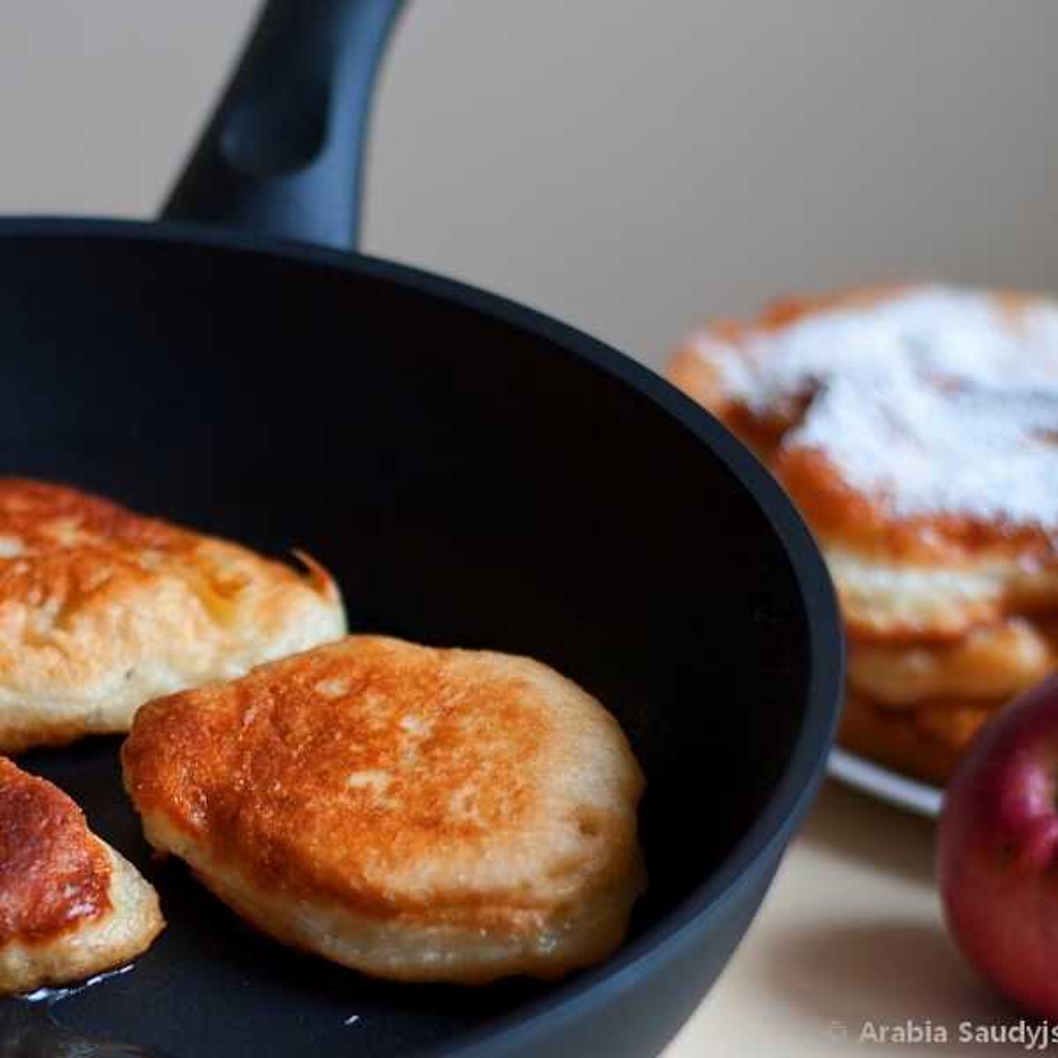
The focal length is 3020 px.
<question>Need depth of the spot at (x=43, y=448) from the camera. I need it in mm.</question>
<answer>646</answer>
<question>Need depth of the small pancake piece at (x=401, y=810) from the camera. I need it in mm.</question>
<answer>532</answer>
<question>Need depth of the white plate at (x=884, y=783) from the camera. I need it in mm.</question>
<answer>704</answer>
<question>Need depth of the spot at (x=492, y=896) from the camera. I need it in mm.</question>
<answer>516</answer>
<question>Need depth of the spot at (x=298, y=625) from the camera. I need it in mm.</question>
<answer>585</answer>
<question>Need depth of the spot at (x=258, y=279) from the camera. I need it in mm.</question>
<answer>644</answer>
